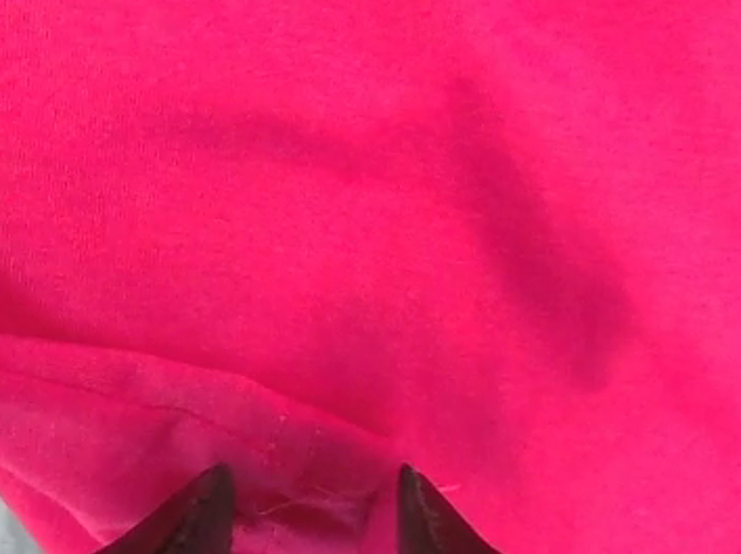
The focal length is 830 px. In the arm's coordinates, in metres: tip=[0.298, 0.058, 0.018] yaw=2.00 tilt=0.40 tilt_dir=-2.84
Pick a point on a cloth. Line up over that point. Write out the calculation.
Cloth: pixel (576, 203)
Spot straight below the gripper: (309, 482)
Gap right in the picture ≈ 0.043 m
Gap up in the picture ≈ 0.051 m
Picture right, in the arm's axes = (cos(yaw), sin(yaw)) = (cos(2.00), sin(2.00)) = (-0.416, 0.909)
Picture up, in the arm's axes = (-sin(yaw), cos(yaw)) = (-0.909, -0.416)
Move = gap right × picture right + gap up × picture up = 0.043 × (-0.416, 0.909) + 0.051 × (-0.909, -0.416) = (-0.064, 0.018) m
Target = tip + move = (0.298, 0.058) + (-0.064, 0.018) = (0.234, 0.076) m
Length of the move = √((-0.064)² + 0.018²) = 0.066 m
Lined up before the move (within 0.02 m)? 0.066 ≥ 0.02, so no
